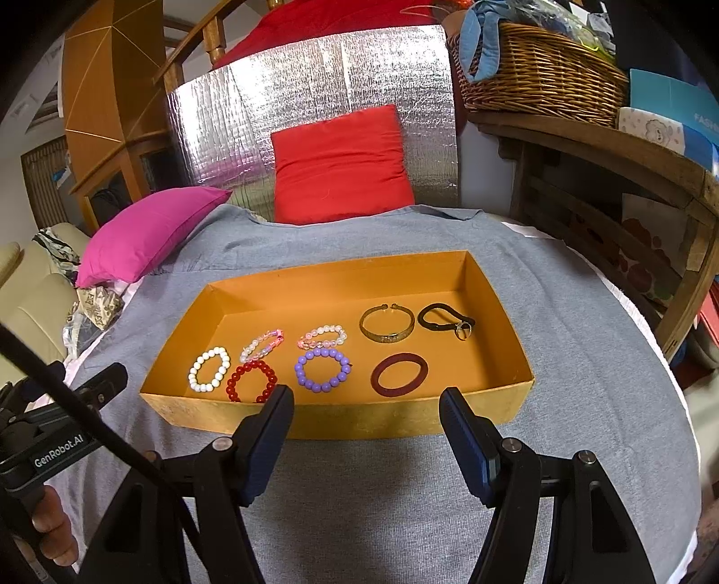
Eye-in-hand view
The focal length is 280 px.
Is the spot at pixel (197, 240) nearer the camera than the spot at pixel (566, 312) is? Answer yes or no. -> no
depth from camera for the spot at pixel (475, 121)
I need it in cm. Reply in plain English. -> The spot at pixel (475, 121) sits about 65.9 centimeters away.
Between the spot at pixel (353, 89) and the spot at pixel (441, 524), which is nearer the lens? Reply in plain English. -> The spot at pixel (441, 524) is nearer.
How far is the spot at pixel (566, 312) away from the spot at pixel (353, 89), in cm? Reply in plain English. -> Roughly 86.1 centimeters in a straight line.
